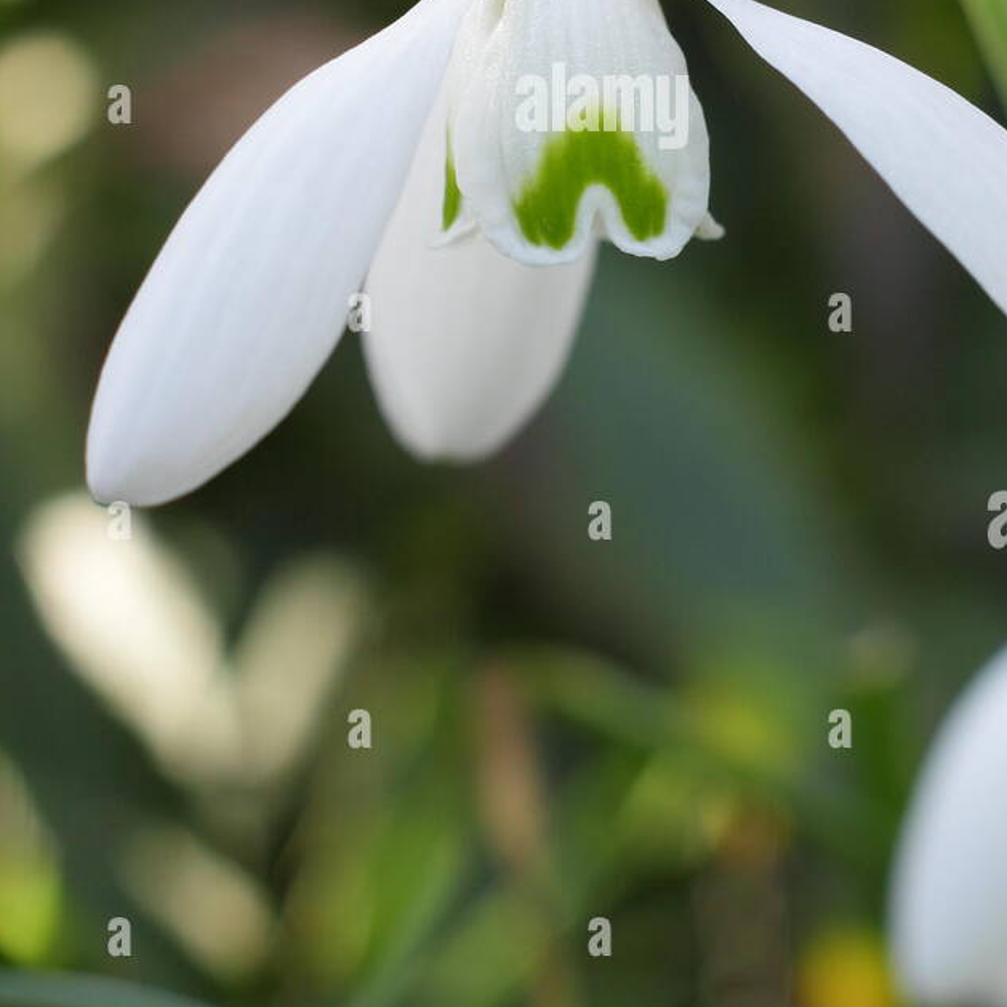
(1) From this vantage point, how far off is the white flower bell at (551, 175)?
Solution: The depth is 12.3cm.
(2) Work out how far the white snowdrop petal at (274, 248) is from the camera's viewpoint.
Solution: That's 11.6cm.
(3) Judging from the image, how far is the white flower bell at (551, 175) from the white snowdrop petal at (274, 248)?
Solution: My estimate is 1.2cm.
